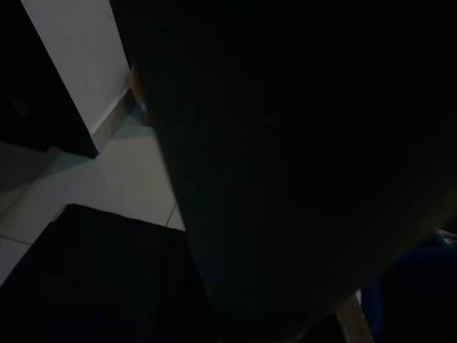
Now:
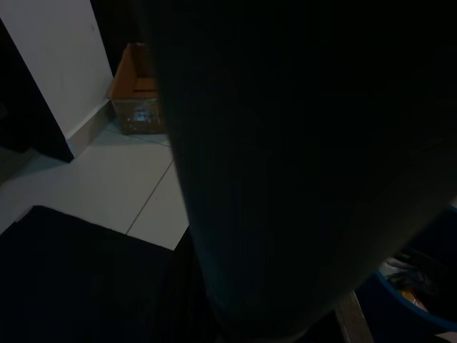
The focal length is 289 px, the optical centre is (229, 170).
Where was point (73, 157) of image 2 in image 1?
[97, 152]
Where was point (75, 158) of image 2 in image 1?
[99, 154]
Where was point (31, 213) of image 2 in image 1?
[66, 211]
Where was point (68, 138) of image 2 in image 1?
[92, 133]
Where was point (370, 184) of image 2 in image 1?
out of view
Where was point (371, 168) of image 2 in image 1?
out of view
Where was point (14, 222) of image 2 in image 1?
[50, 222]
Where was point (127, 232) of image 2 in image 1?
[167, 224]
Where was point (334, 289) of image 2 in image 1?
on the gripper
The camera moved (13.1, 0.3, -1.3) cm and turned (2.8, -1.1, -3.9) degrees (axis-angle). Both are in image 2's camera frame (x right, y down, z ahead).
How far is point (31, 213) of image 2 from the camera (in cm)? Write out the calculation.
Same point in image 1: (66, 211)
Lens distortion: small
With the camera's turn undone = (66, 211) rotated by (-2.8, 1.1, 3.9) degrees = (69, 214)
Shift in x = 69 − 31 = 38 px
Pixels from centre = 69 − 229 = -160 px
Depth = (focal length × move right − pixels from centre × move ahead) / shift = (289 × 13.1 − (-160) × (-1.3)) / 38 = (3785.9 − 208) / 38 = 3577.9 / 38 = 94.2 cm
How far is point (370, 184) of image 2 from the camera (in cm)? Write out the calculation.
Same point in image 1: out of view, so can't triangulate
Depth ≈ 4.0 cm
